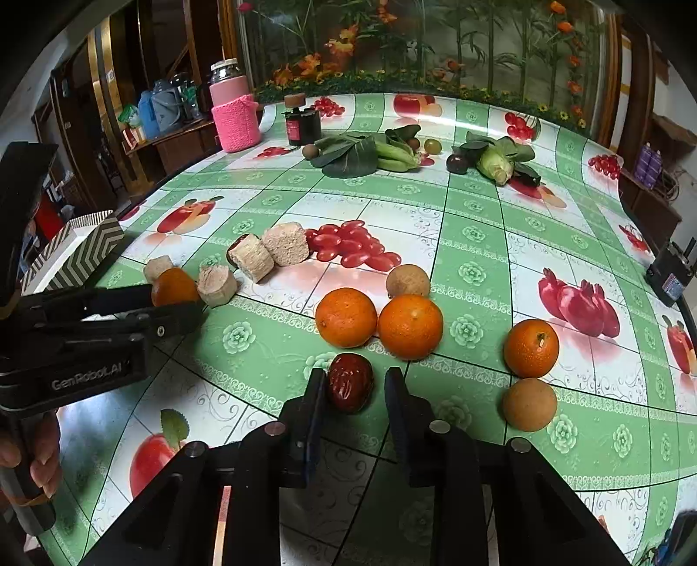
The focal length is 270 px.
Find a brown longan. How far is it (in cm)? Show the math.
Location: (408, 281)
Edges: (385, 282), (429, 280)
Size in the image = sqrt((429 - 385)^2 + (282 - 280)^2) = 44 px
Real size: about 2.5 cm
Distance = focal length * real size / size in the image = 270 * 2.5 / 44 = 15.3 cm
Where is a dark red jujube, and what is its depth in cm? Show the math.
Location: (350, 382)
Edges: (349, 352), (352, 414)
Size in the image = sqrt((352 - 349)^2 + (414 - 352)^2) = 62 px
Real size: about 2.9 cm
Distance = focal length * real size / size in the image = 270 * 2.9 / 62 = 12.6 cm
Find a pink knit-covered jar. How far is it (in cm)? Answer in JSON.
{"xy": [235, 114], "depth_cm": 34.2}
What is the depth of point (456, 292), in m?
0.162
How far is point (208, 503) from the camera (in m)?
0.052
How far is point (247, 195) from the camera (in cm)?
26.9
